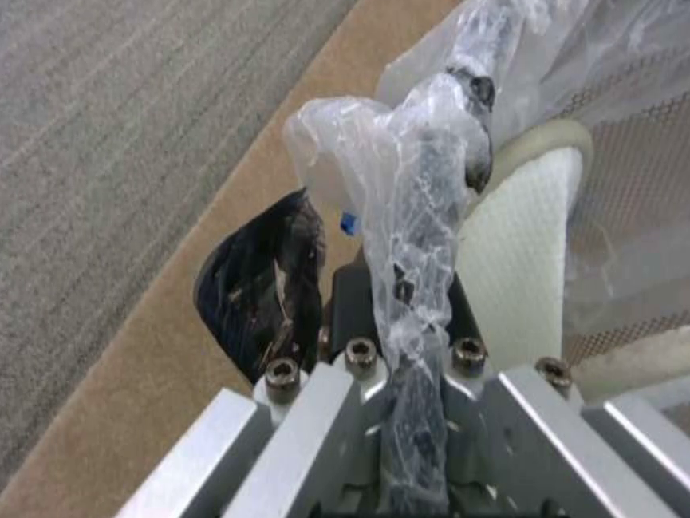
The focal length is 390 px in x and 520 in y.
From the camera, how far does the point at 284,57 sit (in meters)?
0.67

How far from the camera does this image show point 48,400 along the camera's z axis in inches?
15.31

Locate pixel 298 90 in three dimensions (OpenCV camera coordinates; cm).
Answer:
(-7.5, -20.6, 63.0)

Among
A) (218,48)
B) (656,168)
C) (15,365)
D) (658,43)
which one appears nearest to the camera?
(658,43)

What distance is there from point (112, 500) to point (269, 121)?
16.38 inches

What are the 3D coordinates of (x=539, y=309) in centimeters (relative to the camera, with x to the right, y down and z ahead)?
(7.9, 1.5, 15.4)

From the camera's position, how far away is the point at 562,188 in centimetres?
15.0

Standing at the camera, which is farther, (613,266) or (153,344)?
(153,344)

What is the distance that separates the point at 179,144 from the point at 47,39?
0.28 metres

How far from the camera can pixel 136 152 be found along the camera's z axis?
542 mm

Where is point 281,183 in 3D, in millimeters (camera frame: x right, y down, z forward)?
(-88, -79, 536)

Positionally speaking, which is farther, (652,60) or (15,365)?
(15,365)

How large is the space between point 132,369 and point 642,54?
0.45 metres

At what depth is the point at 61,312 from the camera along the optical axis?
1.412 feet

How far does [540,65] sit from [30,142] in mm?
641

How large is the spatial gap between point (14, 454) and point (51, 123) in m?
0.35

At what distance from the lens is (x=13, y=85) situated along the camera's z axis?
0.57 m

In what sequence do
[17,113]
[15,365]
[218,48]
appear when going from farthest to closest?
[218,48], [17,113], [15,365]

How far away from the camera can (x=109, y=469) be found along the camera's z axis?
36.3 cm

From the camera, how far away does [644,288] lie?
0.19 m

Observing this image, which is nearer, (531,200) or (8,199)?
(531,200)

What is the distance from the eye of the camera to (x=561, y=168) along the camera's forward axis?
14.9cm

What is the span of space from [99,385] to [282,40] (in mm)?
509
